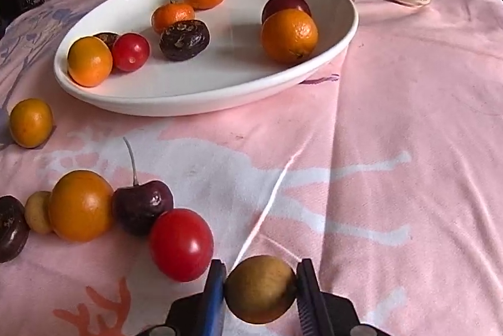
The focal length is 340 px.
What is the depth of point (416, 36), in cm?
26.8
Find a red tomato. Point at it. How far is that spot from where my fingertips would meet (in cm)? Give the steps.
Where the fingertips would meet: at (266, 278), depth ≈ 12.9 cm
Red tomato: at (180, 241), depth ≈ 13.7 cm
Ahead = object depth − fingertip depth = 13.7 − 12.9 = 0.8 cm
Right of the fingertips ≈ -3.6 cm
Down from the fingertips ≈ -1.3 cm
Distance = √(ahead² + right² + down²) = √(0.8² + (-3.6)² + (-1.3)²) = 3.9 cm
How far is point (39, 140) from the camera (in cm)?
20.6
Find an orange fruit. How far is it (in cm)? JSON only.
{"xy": [78, 205], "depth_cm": 14.8}
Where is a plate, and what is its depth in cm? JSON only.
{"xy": [232, 72], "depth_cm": 23.9}
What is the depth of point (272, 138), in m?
0.201
